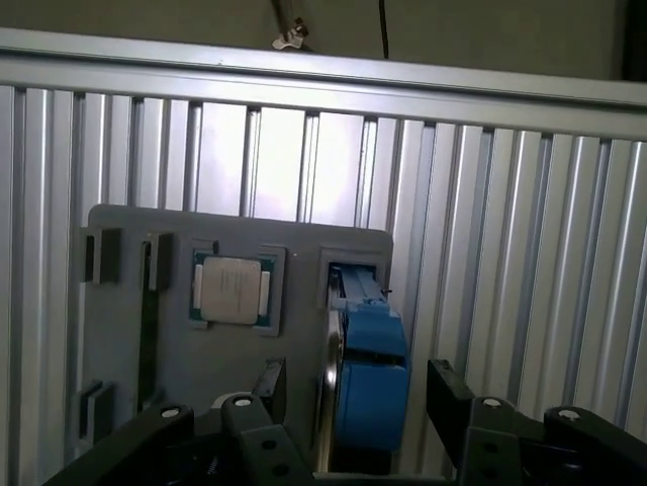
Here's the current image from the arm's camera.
Prompt: please estimate depth for the surface at (x=57, y=135)
I need it in millimetres. Roughly is fine. Number only.
Response: 267

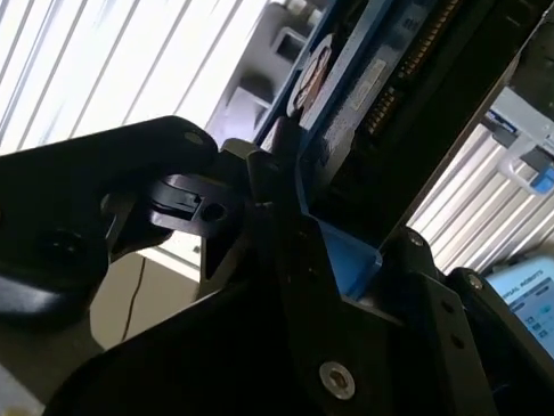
Prompt: please estimate depth for the surface at (x=455, y=162)
I need it in millimetres. Roughly is fine. Number only.
Response: 495

